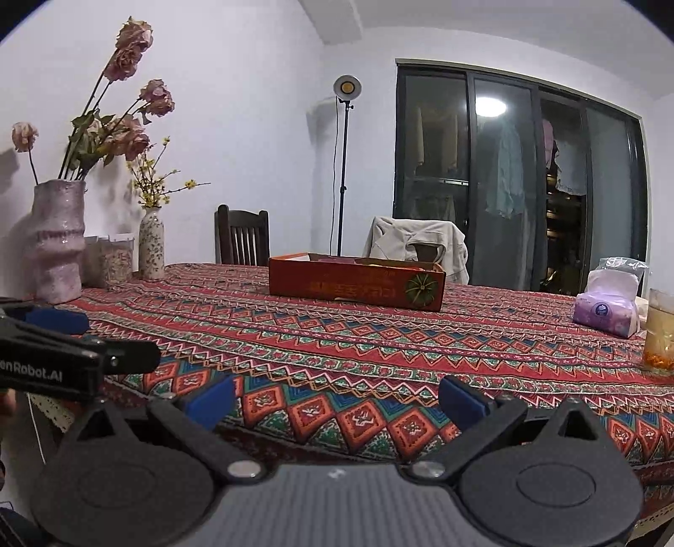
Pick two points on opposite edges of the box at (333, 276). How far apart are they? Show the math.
Actual size ≈ 31.7 cm
Endpoints: (269, 270), (444, 288)
Size in pixels = √((444 − 269)² + (288 − 270)²) = 176 px
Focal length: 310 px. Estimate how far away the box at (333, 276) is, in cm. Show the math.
Depth = focal length × actual size / size in pixels = 310 × 31.7 / 176 = 55.8 cm
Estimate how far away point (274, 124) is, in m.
1.46
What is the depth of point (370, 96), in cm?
194.8
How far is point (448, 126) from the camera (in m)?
2.02
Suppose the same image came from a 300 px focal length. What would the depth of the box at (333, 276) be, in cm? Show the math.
Depth = focal length × actual size / size in pixels = 300 × 31.7 / 176 = 54.0 cm
